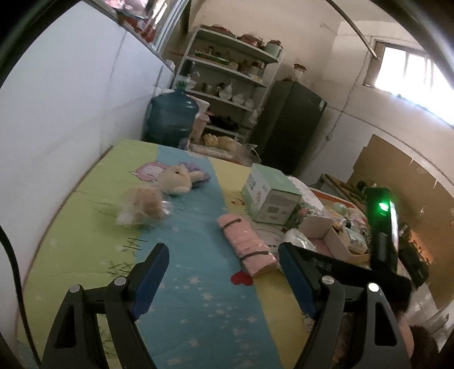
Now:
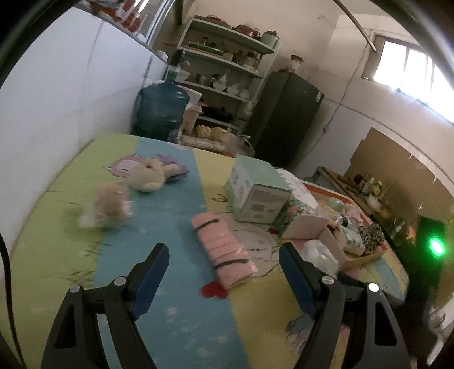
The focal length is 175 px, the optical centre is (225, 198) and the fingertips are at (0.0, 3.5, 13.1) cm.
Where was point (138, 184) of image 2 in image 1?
[167, 188]
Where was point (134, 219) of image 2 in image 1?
[168, 218]
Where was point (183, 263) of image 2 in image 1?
[213, 256]
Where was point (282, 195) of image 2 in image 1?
[293, 199]
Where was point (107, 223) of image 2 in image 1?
[145, 221]
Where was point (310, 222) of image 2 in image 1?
[318, 222]
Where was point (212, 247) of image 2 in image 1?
[238, 242]
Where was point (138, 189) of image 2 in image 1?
[167, 192]
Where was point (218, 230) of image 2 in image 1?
[242, 228]
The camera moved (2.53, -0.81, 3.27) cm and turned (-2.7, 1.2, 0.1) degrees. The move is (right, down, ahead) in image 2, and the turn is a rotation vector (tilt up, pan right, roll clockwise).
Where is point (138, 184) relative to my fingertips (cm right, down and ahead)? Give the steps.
Match in image 1: (167, 188)
Lens distortion: too large to triangulate
Depth by eye ~ 20.8 cm
Right of the camera ~ -11.5 cm
Down from the camera ~ -1.8 cm
Offset = (right, down, depth) - fingertips = (-11.5, -1.8, 20.8) - (0.0, 3.5, 13.1) = (-11.5, -5.3, 7.7) cm
If I closed now, would that point be between the fingertips? no
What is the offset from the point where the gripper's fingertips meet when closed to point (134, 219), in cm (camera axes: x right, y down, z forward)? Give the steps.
Match in image 1: (168, 218)
Lens distortion: too large to triangulate
Depth by eye ~ 18.3 cm
Right of the camera ~ -10.5 cm
Down from the camera ~ 2.4 cm
Offset = (right, down, depth) - fingertips = (-10.5, 2.4, 18.3) - (0.0, 3.5, 13.1) = (-10.5, -1.1, 5.2) cm
If I closed now, would that point be between the fingertips? no
